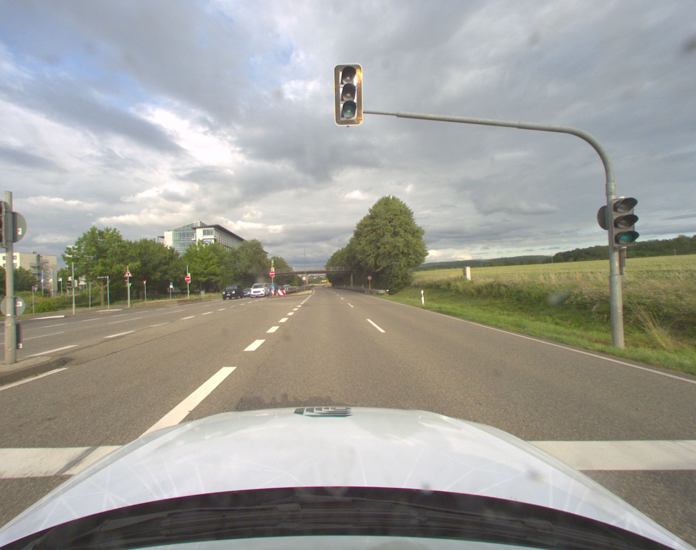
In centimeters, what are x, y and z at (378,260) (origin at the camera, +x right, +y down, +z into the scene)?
(387, -187, 4639)

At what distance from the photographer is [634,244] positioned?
8.64 meters

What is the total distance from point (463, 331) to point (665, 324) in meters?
5.57

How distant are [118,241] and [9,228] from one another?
150 feet

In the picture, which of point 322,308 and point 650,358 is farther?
point 322,308

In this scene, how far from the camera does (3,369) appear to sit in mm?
5633

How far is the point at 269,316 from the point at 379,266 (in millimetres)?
33241

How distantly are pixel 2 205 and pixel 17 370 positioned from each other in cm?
298

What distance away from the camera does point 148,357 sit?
7.32 m

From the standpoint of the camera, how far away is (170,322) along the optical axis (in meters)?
14.9

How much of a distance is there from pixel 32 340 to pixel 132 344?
5.35 metres

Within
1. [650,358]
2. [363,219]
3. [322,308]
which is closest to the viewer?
[650,358]

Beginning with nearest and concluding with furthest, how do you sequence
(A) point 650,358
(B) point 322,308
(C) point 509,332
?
(A) point 650,358, (C) point 509,332, (B) point 322,308

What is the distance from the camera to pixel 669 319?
10.9m

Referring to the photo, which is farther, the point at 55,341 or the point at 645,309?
the point at 645,309

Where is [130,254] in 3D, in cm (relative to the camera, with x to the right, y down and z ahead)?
(-2973, -277, 4499)

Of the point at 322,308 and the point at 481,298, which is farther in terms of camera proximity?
the point at 481,298

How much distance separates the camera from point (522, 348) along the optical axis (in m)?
8.13

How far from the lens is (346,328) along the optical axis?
1191 cm

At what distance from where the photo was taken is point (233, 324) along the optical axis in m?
13.4

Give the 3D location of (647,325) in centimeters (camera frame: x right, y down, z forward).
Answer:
(896, 149, 1134)

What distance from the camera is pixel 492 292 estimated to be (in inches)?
884

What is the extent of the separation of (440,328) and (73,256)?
164 feet
